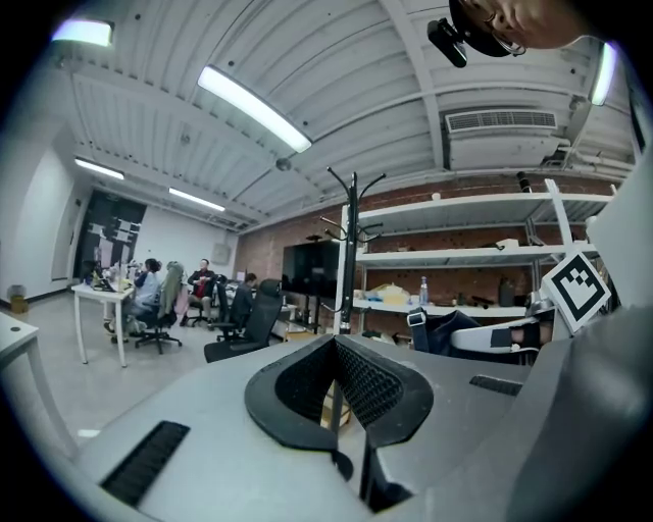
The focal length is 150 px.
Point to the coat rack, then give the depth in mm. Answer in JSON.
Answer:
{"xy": [351, 255], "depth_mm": 679}

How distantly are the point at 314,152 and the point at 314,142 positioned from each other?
0.183m

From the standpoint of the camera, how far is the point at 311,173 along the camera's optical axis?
2313 mm

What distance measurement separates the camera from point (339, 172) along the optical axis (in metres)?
2.232

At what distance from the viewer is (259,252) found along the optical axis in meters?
3.631

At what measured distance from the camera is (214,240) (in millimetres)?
3966

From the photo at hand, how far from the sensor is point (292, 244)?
2.953 metres

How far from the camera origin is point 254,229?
392.7cm

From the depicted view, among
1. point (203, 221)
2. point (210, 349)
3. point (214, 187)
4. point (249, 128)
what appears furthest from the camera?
point (203, 221)

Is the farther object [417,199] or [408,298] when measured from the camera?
[417,199]

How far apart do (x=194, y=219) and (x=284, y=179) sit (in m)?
3.171

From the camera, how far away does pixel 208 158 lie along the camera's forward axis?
5.954 feet

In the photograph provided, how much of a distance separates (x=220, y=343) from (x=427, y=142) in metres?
3.162

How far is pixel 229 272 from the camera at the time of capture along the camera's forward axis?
432.5 cm

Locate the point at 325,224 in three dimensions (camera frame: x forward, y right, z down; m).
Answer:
(2.561, -0.057, -0.593)

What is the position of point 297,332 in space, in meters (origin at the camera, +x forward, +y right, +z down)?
(1.353, -0.300, 0.689)

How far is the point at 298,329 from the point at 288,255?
3.938 feet

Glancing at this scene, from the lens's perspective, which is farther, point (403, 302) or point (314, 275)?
point (314, 275)
